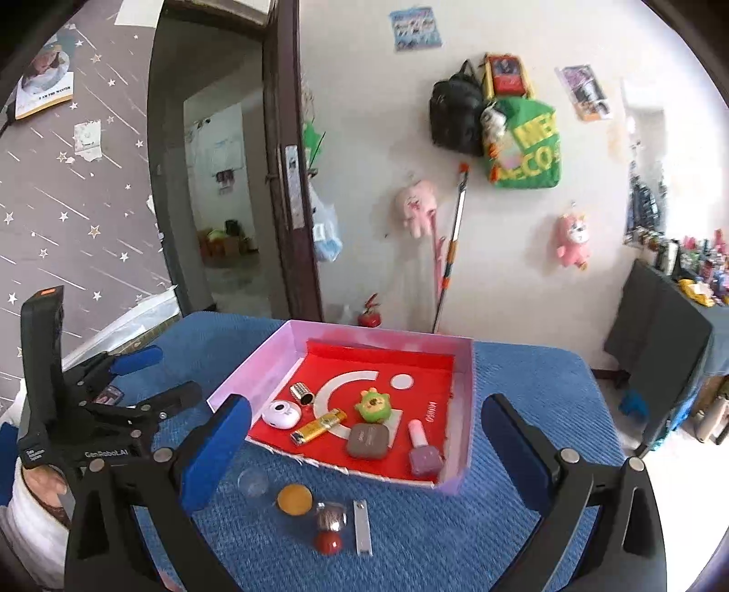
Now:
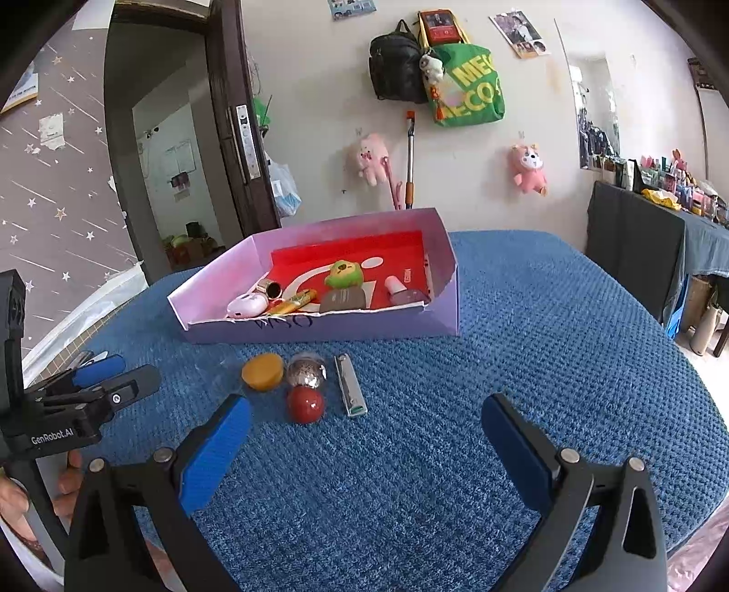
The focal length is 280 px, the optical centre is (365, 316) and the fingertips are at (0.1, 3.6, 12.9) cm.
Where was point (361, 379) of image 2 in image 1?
[372, 524]
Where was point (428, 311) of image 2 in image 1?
[436, 488]
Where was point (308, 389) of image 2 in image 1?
[332, 532]
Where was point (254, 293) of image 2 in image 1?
[288, 404]
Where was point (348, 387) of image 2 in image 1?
[361, 530]
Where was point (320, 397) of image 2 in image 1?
[339, 538]
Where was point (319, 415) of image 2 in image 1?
[337, 550]
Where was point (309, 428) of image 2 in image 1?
[328, 555]
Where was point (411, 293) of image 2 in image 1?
[428, 453]
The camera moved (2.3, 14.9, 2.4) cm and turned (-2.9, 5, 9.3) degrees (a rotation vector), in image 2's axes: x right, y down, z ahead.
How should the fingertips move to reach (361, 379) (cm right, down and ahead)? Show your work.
Same point in image 1: (372, 524)
Lens distortion: too large to triangulate
Depth ≈ 21.4 cm
Right of the camera = (x - centre x) × depth / focal length = (361 - 365) × 21.4 / 280 = -0.3 cm
Down from the camera = (y - centre y) × depth / focal length = (379 - 316) × 21.4 / 280 = 4.8 cm
From the fingertips = (right, down, depth) - fingertips = (-0.3, 4.8, 21.4) - (0.1, 3.6, 12.9) = (-0.4, 1.2, 8.5) cm
If I closed now, would that point be between the fingertips? no
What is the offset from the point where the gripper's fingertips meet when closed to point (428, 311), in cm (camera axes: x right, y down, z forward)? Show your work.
Same point in image 1: (436, 488)
Lens distortion: too large to triangulate
Depth ≈ 22.3 cm
Right of the camera = (x - centre x) × depth / focal length = (428 - 365) × 22.3 / 280 = 5.0 cm
Down from the camera = (y - centre y) × depth / focal length = (311 - 316) × 22.3 / 280 = -0.4 cm
From the fingertips = (right, down, depth) - fingertips = (5.0, -0.4, 22.3) - (0.1, 3.6, 12.9) = (4.9, -4.0, 9.4) cm
If I closed now, would that point be between the fingertips? no
